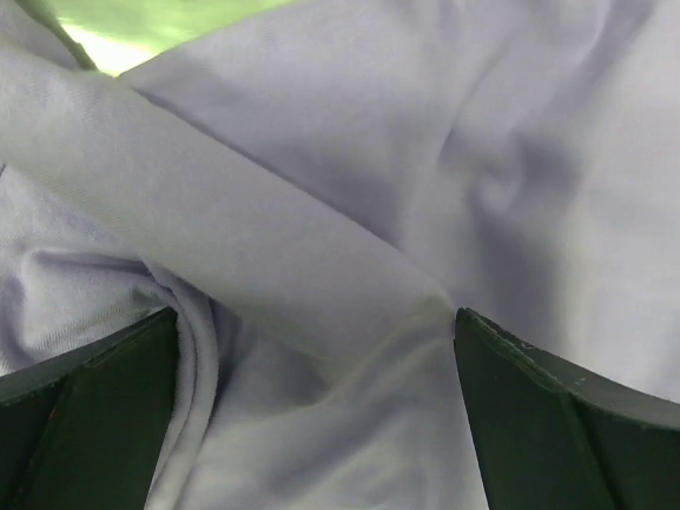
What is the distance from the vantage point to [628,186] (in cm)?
16.9

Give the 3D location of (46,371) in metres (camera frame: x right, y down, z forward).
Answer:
(-0.058, 0.023, 0.089)

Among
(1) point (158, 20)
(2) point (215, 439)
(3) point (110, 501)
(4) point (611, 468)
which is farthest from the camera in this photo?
(2) point (215, 439)

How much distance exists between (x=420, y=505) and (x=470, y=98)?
142 millimetres

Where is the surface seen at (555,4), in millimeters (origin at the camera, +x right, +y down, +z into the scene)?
(69, -81, 148)

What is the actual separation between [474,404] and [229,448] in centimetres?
7.9

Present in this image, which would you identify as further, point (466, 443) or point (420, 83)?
point (466, 443)

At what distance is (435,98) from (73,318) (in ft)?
0.41

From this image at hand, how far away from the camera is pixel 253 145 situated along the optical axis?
13.7 cm

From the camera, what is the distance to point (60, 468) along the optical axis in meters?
0.08

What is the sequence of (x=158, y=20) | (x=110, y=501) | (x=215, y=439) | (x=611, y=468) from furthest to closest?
(x=215, y=439) → (x=158, y=20) → (x=110, y=501) → (x=611, y=468)

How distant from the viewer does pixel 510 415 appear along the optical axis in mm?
100

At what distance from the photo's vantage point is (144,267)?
135 millimetres

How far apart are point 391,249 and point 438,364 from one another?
0.152 feet

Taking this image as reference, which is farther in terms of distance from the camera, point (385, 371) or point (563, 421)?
point (385, 371)

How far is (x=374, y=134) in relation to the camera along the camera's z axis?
0.468ft

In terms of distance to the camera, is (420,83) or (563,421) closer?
(563,421)

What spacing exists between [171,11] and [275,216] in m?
0.06

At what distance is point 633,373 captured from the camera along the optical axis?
7.14 inches

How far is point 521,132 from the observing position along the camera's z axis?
0.509 ft

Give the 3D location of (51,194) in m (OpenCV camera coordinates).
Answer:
(-0.081, -0.017, 0.128)

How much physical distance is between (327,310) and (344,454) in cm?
5.2

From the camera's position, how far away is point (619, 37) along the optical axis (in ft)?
0.51
